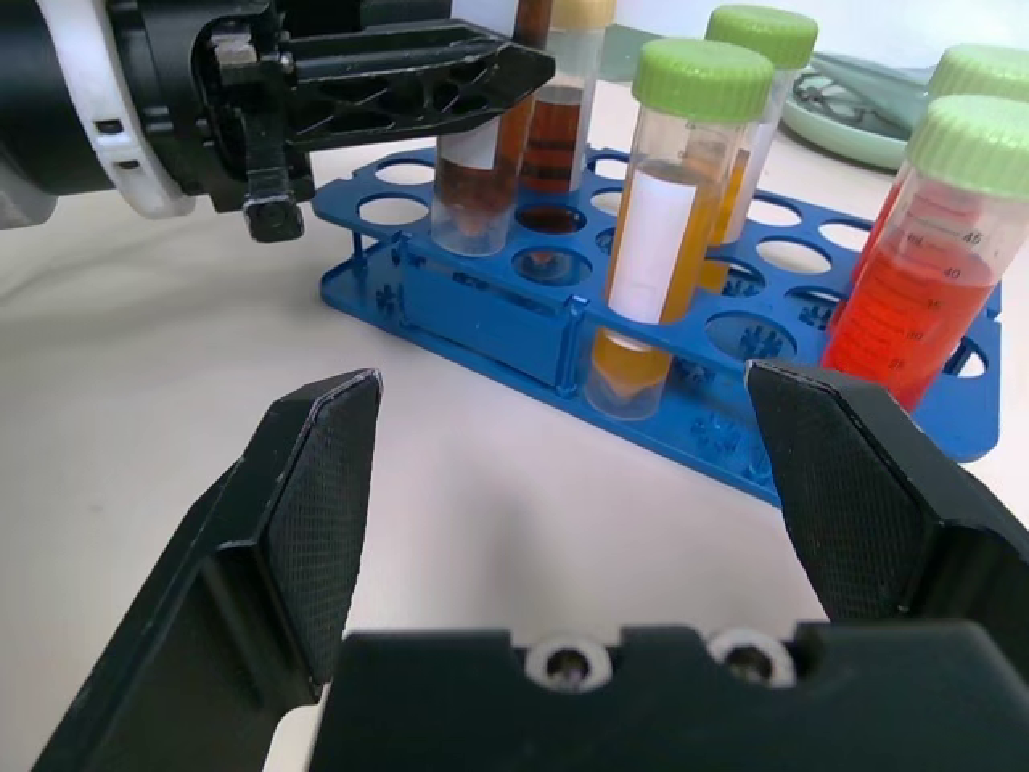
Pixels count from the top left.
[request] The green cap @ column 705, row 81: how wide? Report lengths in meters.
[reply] 0.031 meters
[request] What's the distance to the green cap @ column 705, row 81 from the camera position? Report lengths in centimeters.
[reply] 14.3 centimeters
